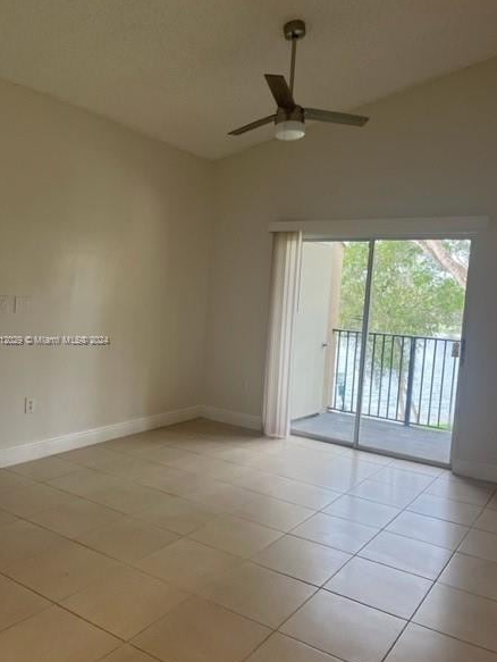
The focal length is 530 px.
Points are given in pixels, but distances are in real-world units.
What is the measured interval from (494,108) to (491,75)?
26 centimetres

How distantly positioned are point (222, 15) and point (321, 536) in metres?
3.23

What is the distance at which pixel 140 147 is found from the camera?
16.1ft

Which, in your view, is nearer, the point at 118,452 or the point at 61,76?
the point at 61,76

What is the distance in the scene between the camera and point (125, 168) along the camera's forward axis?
479 centimetres

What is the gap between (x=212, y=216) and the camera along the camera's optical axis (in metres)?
5.84

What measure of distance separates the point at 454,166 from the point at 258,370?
2650 millimetres

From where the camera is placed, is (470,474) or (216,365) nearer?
(470,474)

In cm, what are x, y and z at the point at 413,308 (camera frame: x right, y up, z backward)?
(152, 21, -492)

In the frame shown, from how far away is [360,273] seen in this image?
5245 millimetres

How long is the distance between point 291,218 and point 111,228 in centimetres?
173

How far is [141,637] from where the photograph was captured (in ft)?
7.08

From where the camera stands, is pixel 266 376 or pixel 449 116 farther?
pixel 266 376

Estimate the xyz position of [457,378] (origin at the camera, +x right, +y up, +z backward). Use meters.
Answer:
(1.77, -0.40, -4.51)

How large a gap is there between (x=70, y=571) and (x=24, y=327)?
2.08 m

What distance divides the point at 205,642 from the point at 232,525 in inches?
43.6

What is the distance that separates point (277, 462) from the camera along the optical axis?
453cm

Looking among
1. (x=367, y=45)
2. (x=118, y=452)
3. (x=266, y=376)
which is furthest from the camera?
(x=266, y=376)

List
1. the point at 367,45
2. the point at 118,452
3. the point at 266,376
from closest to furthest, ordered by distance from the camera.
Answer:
1. the point at 367,45
2. the point at 118,452
3. the point at 266,376

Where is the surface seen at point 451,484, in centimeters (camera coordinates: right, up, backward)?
(161, -122, -421)

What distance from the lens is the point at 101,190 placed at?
15.1 feet

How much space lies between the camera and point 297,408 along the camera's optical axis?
5.92m

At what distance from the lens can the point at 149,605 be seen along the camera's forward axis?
7.81 ft
